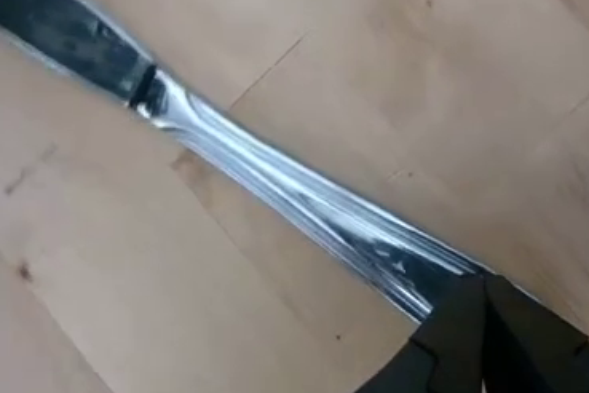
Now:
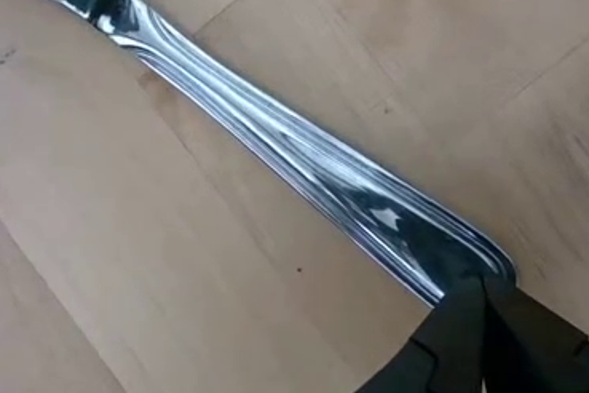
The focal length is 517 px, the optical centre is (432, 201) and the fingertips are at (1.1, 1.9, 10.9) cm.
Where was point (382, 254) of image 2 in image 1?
[409, 305]
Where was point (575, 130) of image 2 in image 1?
out of view
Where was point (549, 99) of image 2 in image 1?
[569, 148]
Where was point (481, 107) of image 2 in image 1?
[500, 161]
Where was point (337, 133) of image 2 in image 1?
[361, 193]
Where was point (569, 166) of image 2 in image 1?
out of view
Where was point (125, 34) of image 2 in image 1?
[164, 117]
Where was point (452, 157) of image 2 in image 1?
[478, 213]
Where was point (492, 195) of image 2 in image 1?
[521, 247]
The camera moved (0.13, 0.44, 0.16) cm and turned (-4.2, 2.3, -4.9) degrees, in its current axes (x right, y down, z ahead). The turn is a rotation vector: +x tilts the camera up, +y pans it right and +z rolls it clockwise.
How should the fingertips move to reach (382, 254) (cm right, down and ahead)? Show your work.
Same point in image 1: (409, 305)
Lens distortion: small
Corrected for the turn = (409, 305) rotated by (4.2, -2.3, 4.9) degrees = (381, 263)
Disparity in y = 263 - 254 = 9 px, too small to triangulate
Estimated depth: about 11.2 cm
Right of the camera = (x - centre x) * depth / focal length = (382 - 432) * 11.2 / 517 = -1.1 cm
Down from the camera = (y - centre y) * depth / focal length = (254 - 201) * 11.2 / 517 = 1.1 cm
Offset = (right, down, depth) - fingertips = (-1.1, 1.1, 11.2) - (1.1, 1.9, 10.9) = (-2.2, -0.8, 0.3) cm
Between the fingers? maybe
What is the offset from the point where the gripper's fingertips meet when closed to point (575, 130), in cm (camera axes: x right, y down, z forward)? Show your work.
Same point in image 1: out of view, so can't triangulate
Estimated depth: about 10.9 cm
Right of the camera = (x - centre x) * depth / focal length = (575 - 432) * 10.9 / 517 = 3.0 cm
Down from the camera = (y - centre y) * depth / focal length = (130 - 201) * 10.9 / 517 = -1.5 cm
Offset = (right, down, depth) - fingertips = (3.0, -1.5, 10.9) - (1.1, 1.9, 10.9) = (1.9, -3.4, 0.0) cm
Between the fingers? no
